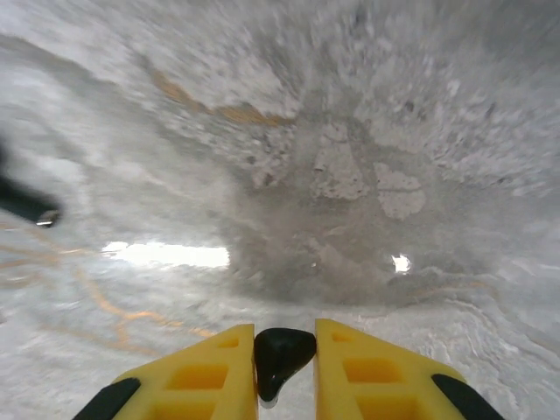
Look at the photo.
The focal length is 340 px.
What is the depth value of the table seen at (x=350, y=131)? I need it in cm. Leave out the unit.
8.4

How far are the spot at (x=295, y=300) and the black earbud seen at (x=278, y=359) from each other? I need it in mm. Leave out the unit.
21

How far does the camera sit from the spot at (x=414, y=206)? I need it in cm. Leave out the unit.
9.0

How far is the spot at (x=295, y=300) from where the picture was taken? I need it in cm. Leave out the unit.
10.4

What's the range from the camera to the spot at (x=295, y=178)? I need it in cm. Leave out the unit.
9.0

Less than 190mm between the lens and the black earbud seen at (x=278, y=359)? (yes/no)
Yes.

